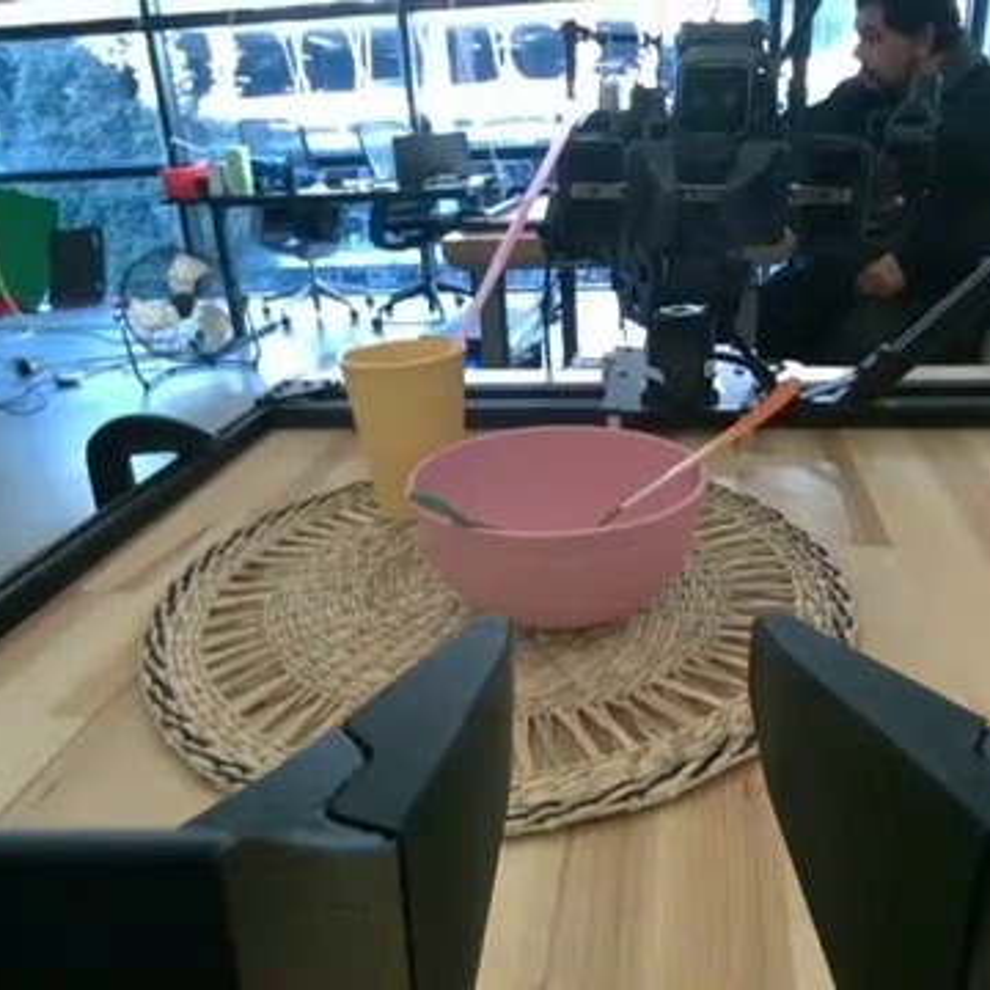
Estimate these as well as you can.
Is the separation between the bowl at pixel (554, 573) and the tool tip below 200mm?

no

